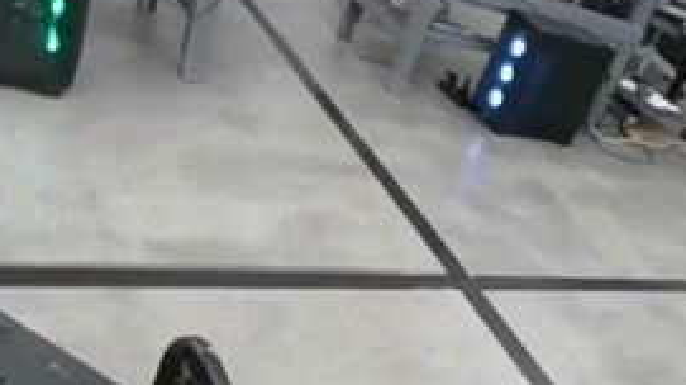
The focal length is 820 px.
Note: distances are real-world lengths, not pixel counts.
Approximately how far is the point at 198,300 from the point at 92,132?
0.72 metres

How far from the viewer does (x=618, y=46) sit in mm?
3396

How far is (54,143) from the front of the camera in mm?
2230

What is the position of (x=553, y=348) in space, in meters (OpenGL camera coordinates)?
(0.538, -0.398, -2.035)

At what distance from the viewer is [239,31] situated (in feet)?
11.00

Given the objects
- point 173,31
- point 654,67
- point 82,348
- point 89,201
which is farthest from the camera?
point 654,67

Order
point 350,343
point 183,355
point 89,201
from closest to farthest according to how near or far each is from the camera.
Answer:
point 183,355, point 350,343, point 89,201

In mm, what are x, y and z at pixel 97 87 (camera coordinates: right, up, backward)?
(-679, 290, -2568)

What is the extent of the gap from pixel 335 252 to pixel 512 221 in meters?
0.75

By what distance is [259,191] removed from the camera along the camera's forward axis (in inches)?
90.77

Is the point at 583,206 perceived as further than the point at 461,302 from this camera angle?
Yes

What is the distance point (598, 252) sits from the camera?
2613 millimetres

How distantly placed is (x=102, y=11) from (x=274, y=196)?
117.4cm

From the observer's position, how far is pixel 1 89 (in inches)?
93.97

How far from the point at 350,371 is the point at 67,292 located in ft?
1.88

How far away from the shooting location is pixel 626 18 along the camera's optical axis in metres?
3.52

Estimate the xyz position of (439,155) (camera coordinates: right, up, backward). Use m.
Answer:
(0.346, 0.129, -2.920)

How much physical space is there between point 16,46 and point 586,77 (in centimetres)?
206.1

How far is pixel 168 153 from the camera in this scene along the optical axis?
92.30 inches

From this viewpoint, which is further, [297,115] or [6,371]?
[297,115]

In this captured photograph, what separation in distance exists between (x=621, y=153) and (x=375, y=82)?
1.16 meters

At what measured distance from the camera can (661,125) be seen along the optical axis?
13.073 ft

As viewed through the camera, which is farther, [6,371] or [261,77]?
[261,77]
